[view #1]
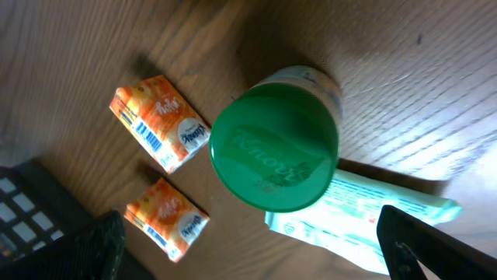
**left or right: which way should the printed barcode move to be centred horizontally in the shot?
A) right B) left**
A)

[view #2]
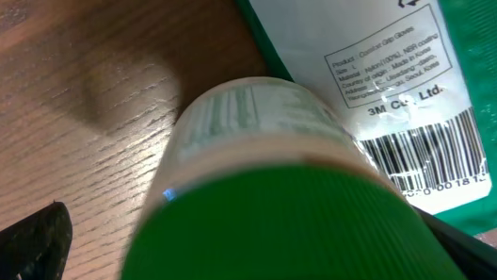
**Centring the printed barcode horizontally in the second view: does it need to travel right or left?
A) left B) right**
A)

